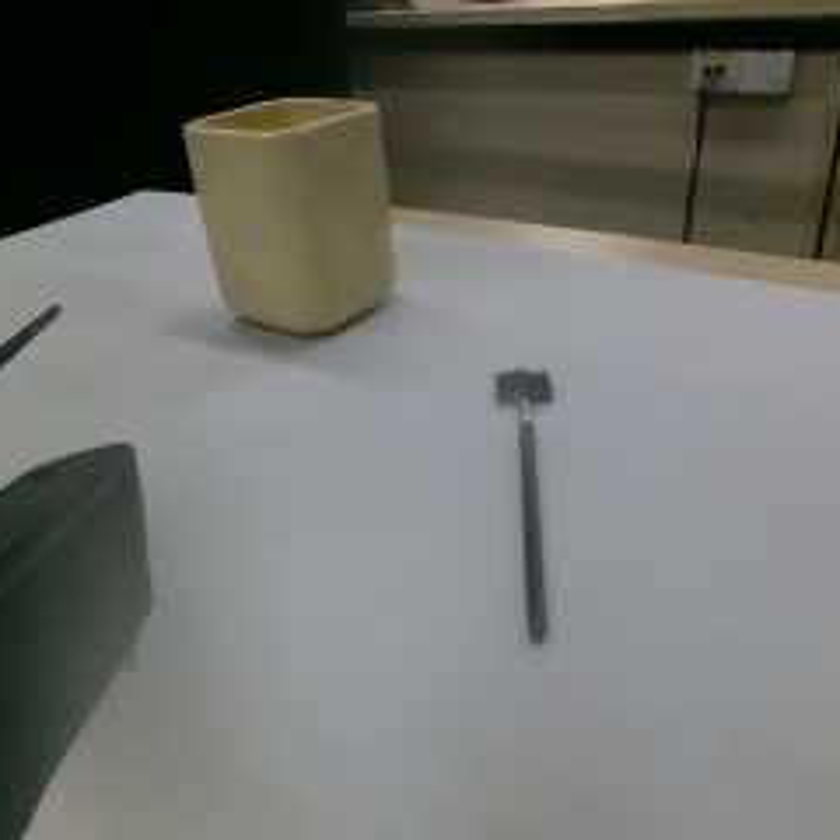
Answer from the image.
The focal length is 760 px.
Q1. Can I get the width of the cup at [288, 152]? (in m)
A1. 0.097m.

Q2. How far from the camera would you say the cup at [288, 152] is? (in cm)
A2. 36.0cm.

